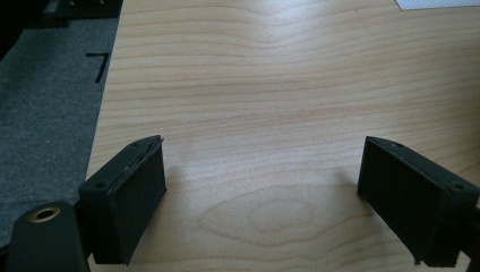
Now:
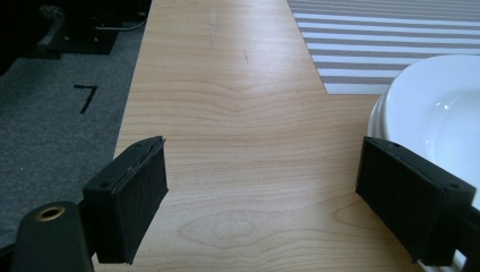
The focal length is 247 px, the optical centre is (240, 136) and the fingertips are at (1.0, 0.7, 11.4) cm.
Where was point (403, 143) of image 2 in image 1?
out of view
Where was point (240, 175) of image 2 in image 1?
[284, 132]
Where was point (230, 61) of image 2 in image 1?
out of view
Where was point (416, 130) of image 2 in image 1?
out of view
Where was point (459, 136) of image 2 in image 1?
out of view
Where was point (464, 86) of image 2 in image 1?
out of view
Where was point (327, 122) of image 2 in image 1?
[407, 50]
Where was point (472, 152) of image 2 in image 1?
out of view
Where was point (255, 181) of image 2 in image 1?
[308, 141]
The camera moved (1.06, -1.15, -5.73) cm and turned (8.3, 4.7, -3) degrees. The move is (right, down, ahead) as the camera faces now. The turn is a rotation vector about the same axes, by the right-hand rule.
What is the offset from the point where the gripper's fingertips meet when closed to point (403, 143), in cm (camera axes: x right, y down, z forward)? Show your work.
Match in image 1: out of view, so can't triangulate
Depth by eye ≈ 13.8 cm
Right of the camera = (x − centre x) × depth / focal length = (403 − 240) × 13.8 / 247 = 9.1 cm
Down from the camera = (y − centre y) × depth / focal length = (143 − 136) × 13.8 / 247 = 0.4 cm
Offset = (right, down, depth) − fingertips = (9.1, 0.4, 13.8) − (1.0, 0.7, 11.4) = (8.1, -0.3, 2.4) cm
Between the fingers? no
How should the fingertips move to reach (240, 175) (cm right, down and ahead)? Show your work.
Match in image 1: (284, 132)
Lens distortion: small
With the camera's turn undone = (284, 132) rotated by (-8.3, -4.7, 3) degrees = (263, 170)
Parallax in x = 263 − 240 = 23 px
Pixels from centre = 263 − 240 = 23 px
Depth = (focal length × move right − pixels from centre × move ahead) / parallax = (247 × 1.06 − 23 × (-5.73)) / 23 = (261.82 − (-131.79)) / 23 = 393.61 / 23 = 17.1 cm
Right of the camera = (x − centre x) × depth / focal length = (240 − 240) × 17.1 / 247 = 0.0 cm
Down from the camera = (y − centre y) × depth / focal length = (175 − 136) × 17.1 / 247 = 2.7 cm
Offset = (right, down, depth) − fingertips = (0.0, 2.7, 17.1) − (1.0, 0.7, 11.4) = (-1.0, 2.0, 5.7) cm
Between the fingers? no
